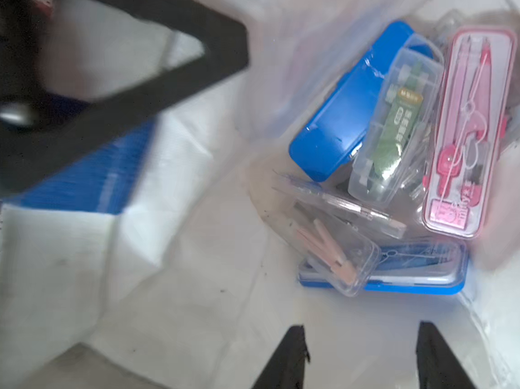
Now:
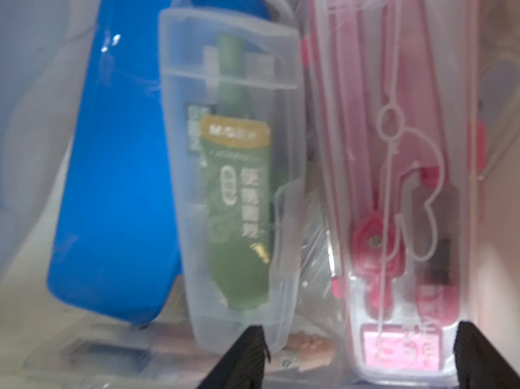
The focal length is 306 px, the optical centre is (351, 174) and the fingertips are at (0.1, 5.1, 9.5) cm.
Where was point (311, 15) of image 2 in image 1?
[449, 64]
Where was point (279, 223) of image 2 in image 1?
[411, 139]
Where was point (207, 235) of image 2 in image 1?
[379, 135]
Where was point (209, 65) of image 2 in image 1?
[406, 71]
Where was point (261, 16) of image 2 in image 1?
[432, 59]
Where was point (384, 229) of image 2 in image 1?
[455, 152]
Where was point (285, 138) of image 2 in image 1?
[426, 103]
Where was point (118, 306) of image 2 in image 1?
[311, 168]
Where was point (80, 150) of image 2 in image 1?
[339, 92]
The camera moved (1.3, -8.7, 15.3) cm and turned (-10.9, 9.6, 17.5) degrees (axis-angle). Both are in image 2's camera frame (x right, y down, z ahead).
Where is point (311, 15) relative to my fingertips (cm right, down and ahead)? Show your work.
Match in image 1: (449, 64)
Lens distortion: small, but non-square pixels can throw off triangulation
Depth by eye ≈ 10.1 cm
Right of the camera ≈ -1.3 cm
Down from the camera ≈ -4.9 cm
Offset = (right, down, depth) - fingertips = (-1.3, -4.9, 10.1) - (0.1, 5.1, 9.5) = (-1.4, -10.0, 0.6) cm
Between the fingers? no
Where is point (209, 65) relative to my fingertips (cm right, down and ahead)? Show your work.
Match in image 1: (406, 71)
Lens distortion: small
With the camera's turn undone = (406, 71) rotated by (10.9, -9.6, -17.5) degrees = (312, -2)
Shift in x = 312 - 209 = 103 px
Pixels from centre = 312 - 351 = -39 px
Depth = (focal length · move right - pixels from centre · move ahead) / shift = (306 · 1.3 - (-39) · 15.3) / 103 = (397.8 - (-596.7)) / 103 = 994.5 / 103 = 9.7 cm
Right of the camera ≈ -4.5 cm
Down from the camera ≈ -3.2 cm
Offset = (right, down, depth) - fingertips = (-4.5, -3.2, 9.7) - (0.1, 5.1, 9.5) = (-4.6, -8.3, 0.2) cm
Between the fingers? no
